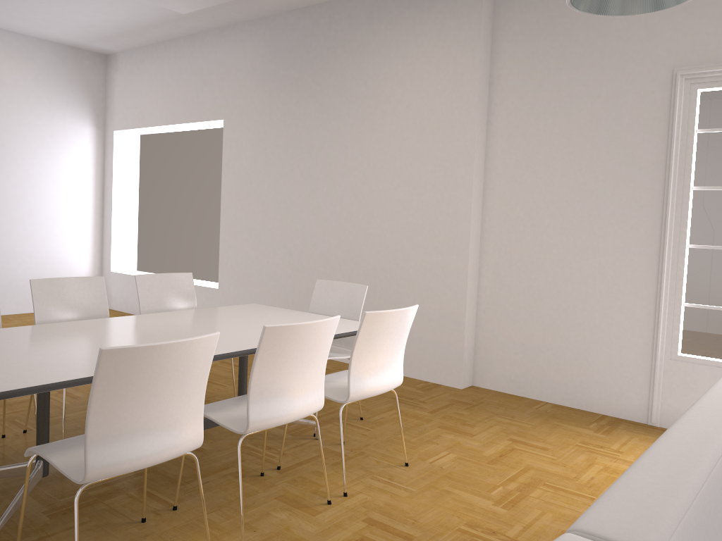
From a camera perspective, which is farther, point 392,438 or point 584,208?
point 584,208

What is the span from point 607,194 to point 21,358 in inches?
155

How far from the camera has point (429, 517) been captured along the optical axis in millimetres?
2921

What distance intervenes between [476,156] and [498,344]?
158 centimetres

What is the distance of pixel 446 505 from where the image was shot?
3054 millimetres

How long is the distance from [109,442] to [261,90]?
17.0ft

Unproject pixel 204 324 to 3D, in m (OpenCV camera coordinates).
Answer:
(-0.92, 0.39, 3.67)

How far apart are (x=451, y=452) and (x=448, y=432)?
372 mm

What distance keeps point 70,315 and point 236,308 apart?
3.46ft

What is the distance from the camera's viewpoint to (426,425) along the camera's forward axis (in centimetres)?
426

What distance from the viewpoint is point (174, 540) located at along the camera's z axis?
261 cm

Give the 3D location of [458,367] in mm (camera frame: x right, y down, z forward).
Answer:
(821, 926, 5258)

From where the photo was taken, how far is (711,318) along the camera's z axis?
4.28m

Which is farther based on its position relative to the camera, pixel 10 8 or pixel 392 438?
pixel 10 8

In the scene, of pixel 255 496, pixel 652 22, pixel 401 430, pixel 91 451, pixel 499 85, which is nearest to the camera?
pixel 91 451

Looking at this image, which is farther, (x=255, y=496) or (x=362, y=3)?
(x=362, y=3)

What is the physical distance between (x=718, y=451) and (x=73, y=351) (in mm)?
2532

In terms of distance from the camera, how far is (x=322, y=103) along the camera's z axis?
6.16 m

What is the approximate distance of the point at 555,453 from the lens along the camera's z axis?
3.84 m

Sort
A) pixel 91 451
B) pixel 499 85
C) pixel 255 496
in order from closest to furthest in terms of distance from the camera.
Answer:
pixel 91 451 < pixel 255 496 < pixel 499 85

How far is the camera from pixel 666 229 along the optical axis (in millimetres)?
4373

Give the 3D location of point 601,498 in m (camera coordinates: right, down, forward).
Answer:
(0.47, 0.47, 1.21)

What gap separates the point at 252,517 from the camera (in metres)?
2.84
